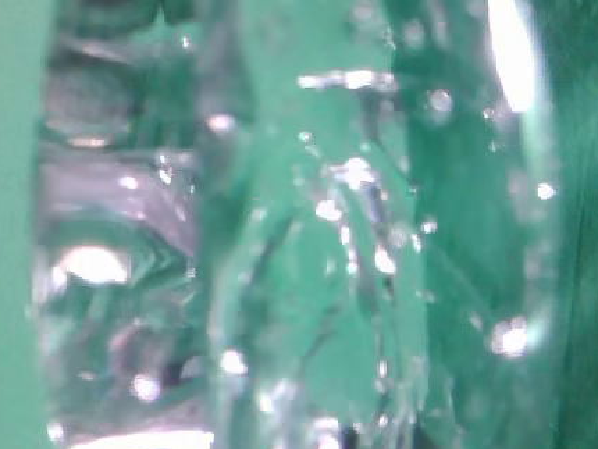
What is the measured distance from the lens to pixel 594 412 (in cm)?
35.5

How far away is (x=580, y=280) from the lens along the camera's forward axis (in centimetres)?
37.8

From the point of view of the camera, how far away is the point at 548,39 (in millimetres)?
424

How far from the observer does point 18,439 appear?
0.230 metres

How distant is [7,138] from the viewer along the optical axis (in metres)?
0.223

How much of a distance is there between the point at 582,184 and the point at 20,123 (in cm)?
30.3

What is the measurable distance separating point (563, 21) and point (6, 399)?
0.376 meters

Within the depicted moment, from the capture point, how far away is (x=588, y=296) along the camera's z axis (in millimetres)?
374

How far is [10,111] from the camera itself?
224 mm

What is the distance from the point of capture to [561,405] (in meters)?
0.361

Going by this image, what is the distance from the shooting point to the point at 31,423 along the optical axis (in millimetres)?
235

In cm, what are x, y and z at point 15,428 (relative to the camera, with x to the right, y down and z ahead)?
(-9.4, 6.8, 22.9)

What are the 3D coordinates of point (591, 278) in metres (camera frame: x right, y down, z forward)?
(0.162, 0.030, 0.376)

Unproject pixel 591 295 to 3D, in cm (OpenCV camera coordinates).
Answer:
(16.1, 3.9, 37.4)
